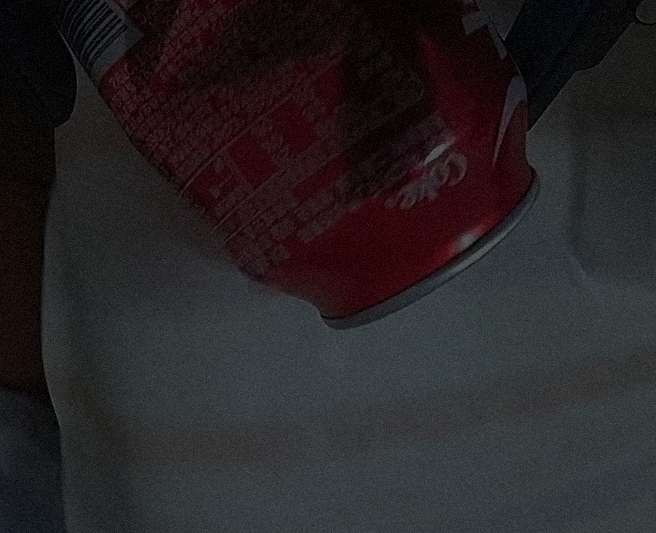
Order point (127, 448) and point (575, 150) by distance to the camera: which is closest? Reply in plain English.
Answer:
That's point (127, 448).
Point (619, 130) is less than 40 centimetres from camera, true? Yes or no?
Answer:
Yes
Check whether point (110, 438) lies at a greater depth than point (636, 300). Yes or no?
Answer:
No
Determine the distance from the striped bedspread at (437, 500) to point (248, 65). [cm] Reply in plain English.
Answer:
I get 12.9 centimetres.
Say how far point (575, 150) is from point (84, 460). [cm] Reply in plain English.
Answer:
About 18.5 centimetres.
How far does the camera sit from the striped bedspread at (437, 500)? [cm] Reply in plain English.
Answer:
That's 14.8 centimetres.
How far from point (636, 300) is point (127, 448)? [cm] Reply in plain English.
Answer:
My estimate is 16.4 centimetres.
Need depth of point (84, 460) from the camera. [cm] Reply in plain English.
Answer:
Estimated at 15.4 centimetres.
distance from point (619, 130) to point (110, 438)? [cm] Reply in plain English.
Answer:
roughly 18.7 centimetres
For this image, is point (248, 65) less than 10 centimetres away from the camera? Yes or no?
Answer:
Yes
